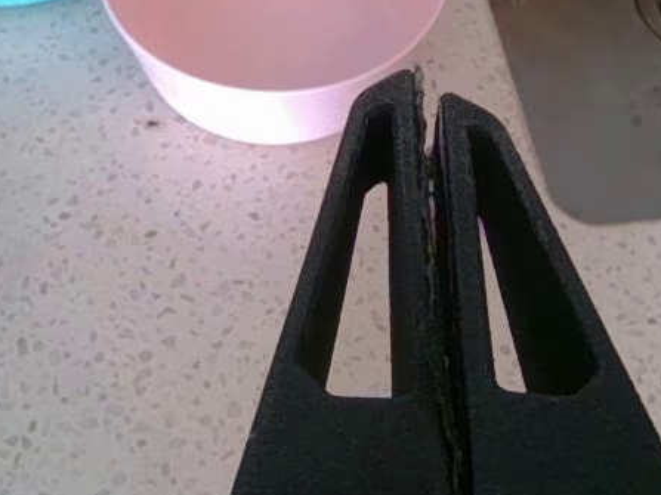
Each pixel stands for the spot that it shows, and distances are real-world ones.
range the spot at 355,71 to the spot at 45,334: 14.1cm
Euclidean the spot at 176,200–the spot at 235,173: 2.3cm
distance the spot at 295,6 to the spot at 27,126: 11.0cm
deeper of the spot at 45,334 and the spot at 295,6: the spot at 295,6
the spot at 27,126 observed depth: 34.2cm
